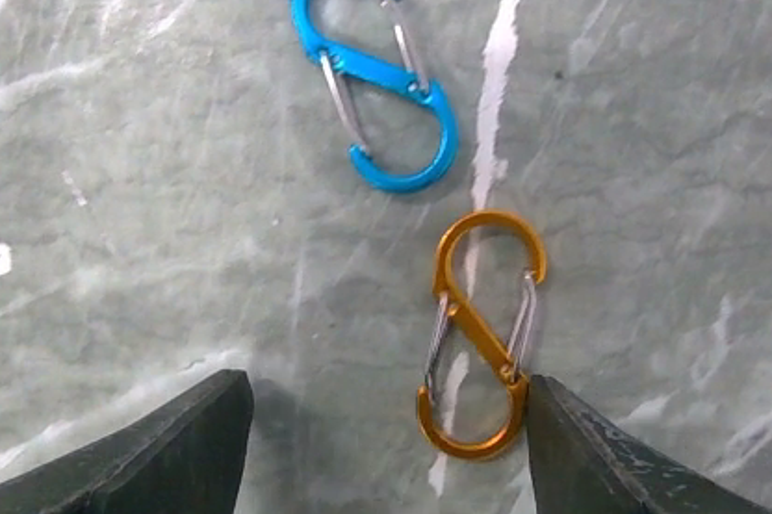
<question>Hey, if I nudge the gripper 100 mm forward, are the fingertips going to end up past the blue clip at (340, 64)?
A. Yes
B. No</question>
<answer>A</answer>
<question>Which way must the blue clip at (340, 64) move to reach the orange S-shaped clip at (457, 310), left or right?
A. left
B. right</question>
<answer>B</answer>
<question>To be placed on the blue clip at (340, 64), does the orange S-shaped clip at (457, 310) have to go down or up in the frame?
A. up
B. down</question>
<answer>A</answer>
